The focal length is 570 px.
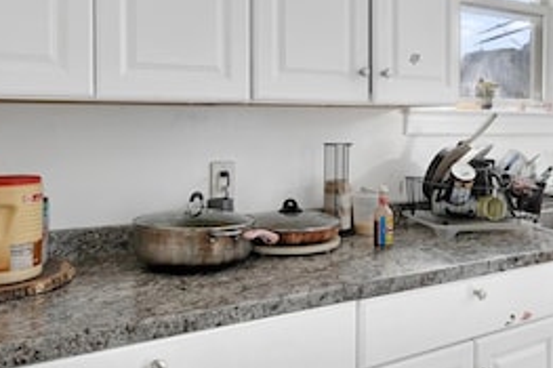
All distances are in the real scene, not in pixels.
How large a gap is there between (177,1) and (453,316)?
1124mm

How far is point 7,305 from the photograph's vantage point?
1.33 meters

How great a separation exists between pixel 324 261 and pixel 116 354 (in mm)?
610

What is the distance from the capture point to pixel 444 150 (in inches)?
86.5

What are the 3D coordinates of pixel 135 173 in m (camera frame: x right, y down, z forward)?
(-0.41, -0.04, 1.84)

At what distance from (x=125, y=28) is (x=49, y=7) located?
0.55 feet

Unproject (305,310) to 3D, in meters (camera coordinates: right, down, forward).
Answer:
(0.08, 0.29, 1.35)

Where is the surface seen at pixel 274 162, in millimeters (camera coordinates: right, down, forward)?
(8, -81, 2032)

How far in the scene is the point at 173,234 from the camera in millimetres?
1500

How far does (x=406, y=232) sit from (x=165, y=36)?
103cm

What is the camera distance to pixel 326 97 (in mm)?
1739

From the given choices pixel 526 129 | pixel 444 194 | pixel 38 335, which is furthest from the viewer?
pixel 526 129

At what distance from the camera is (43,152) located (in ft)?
5.69

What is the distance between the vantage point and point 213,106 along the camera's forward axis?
1.90 m

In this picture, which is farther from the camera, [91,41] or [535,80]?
[535,80]

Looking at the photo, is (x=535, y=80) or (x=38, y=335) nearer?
(x=38, y=335)

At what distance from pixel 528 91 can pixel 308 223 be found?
64.7 inches

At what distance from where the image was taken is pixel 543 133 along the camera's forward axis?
103 inches

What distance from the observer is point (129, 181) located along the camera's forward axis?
183 centimetres

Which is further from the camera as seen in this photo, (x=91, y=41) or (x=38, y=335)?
(x=91, y=41)

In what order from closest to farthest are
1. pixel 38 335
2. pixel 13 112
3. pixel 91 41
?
pixel 38 335 < pixel 91 41 < pixel 13 112

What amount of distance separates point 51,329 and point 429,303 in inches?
34.8

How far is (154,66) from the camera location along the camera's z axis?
4.94 ft
